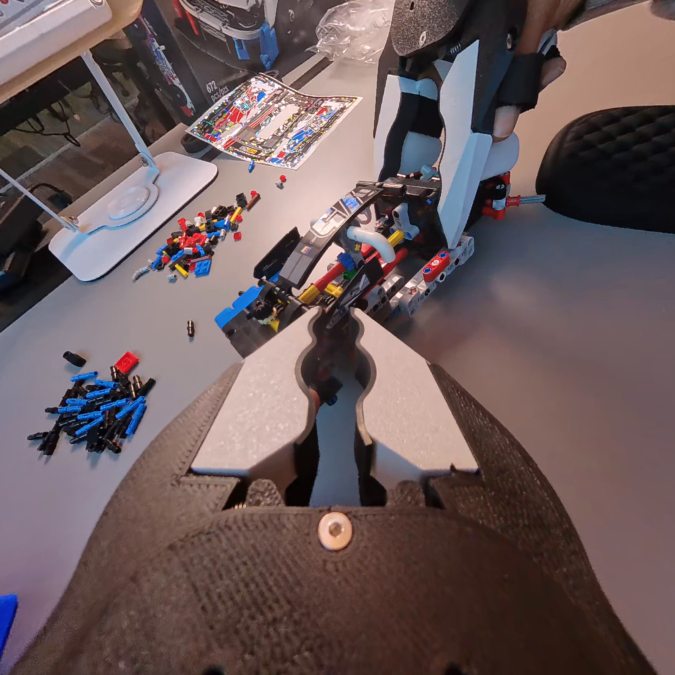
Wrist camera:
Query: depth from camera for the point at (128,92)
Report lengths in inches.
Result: 105.3
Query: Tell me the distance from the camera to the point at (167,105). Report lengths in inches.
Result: 65.3
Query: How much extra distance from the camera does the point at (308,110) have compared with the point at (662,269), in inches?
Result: 8.8
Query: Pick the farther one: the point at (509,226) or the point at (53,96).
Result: point at (53,96)
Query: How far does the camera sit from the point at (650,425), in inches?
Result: 6.0
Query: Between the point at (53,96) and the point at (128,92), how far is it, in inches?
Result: 87.1
